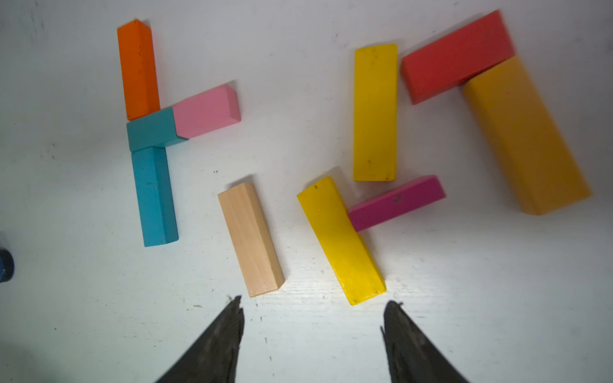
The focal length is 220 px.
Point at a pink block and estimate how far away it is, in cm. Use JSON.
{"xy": [422, 192], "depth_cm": 13.6}
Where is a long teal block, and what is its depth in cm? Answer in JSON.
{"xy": [150, 162], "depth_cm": 20.7}
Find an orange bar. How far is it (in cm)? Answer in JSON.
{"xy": [137, 60], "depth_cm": 20.9}
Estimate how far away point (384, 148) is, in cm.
15.5
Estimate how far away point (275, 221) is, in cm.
19.2
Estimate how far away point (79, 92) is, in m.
0.246
